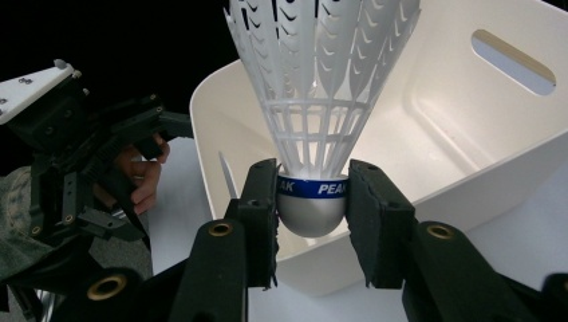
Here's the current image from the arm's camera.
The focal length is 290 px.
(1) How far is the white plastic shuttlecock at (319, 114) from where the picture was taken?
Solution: The white plastic shuttlecock at (319, 114) is at a depth of 0.073 m.
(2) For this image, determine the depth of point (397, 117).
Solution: The depth at point (397, 117) is 0.350 m.
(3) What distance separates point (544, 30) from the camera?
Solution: The distance between the lens and point (544, 30) is 0.202 m.
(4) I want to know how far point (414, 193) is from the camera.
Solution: Looking through the camera, point (414, 193) is about 0.293 m away.
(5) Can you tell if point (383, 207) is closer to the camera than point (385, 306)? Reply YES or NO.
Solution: YES
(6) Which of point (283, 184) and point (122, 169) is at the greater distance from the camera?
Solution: Of point (283, 184) and point (122, 169), the more distant from the viewpoint is point (122, 169).
